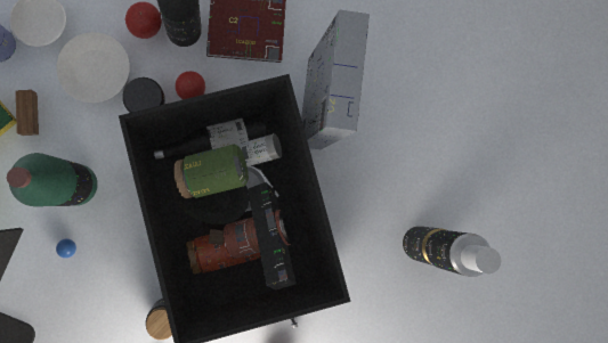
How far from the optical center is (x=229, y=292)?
103.2 cm

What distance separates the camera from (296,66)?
1089 mm

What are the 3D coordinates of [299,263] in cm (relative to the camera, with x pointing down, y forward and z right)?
(19.4, 106.1, -1.1)

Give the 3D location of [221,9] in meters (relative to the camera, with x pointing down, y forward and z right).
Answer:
(-0.347, 1.050, -0.176)

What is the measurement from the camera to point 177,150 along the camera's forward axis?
987mm

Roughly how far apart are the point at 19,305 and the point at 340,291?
25.48 inches

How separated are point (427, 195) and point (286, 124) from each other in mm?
366

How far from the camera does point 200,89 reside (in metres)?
1.001

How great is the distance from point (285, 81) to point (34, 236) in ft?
1.992

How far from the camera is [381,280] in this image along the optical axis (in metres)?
1.092

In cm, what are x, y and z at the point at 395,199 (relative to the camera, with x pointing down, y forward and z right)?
(6.1, 110.8, 19.3)

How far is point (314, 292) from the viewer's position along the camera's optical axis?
947 millimetres

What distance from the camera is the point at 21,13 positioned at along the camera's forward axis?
983 mm

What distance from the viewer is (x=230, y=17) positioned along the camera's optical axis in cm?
105.2

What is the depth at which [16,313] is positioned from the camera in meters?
0.958
